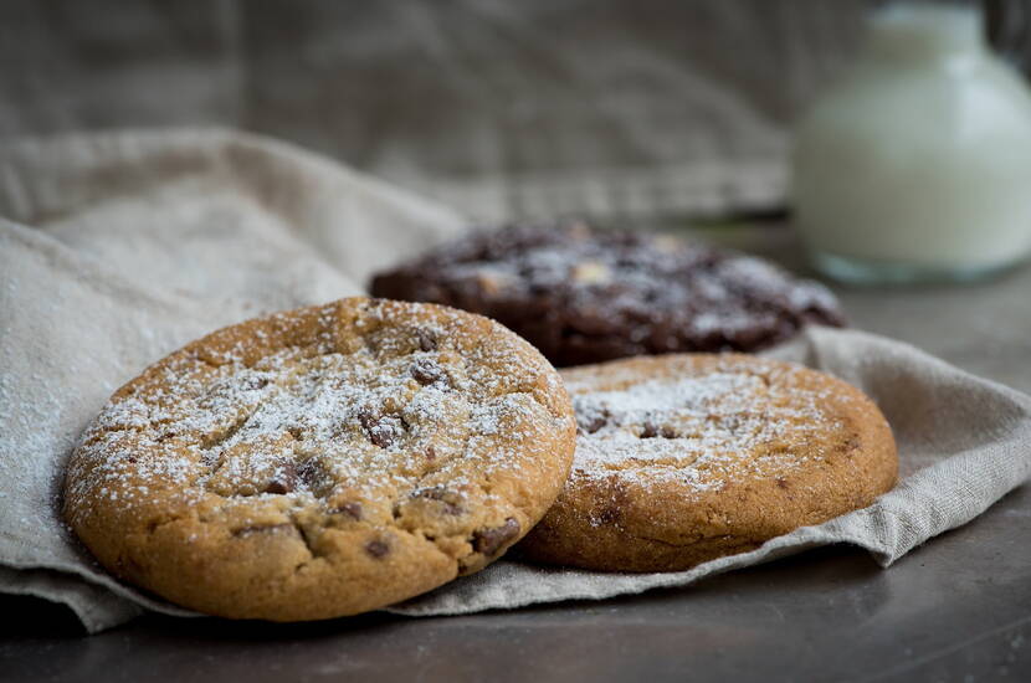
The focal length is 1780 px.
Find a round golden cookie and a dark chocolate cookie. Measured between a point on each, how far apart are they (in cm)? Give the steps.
Round golden cookie: at (322, 458), depth ≈ 25.6 cm
Dark chocolate cookie: at (614, 291), depth ≈ 36.8 cm
Gap in the image plane ≈ 5.5 cm
Depth gap = 36.8 - 25.6 = 11.2 cm
Total distance = √(gap in the image plane² + depth gap²) = √(5.5² + 11.2²) = 12.5 cm
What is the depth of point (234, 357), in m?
0.284
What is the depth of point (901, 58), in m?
0.434
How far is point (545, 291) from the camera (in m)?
0.367
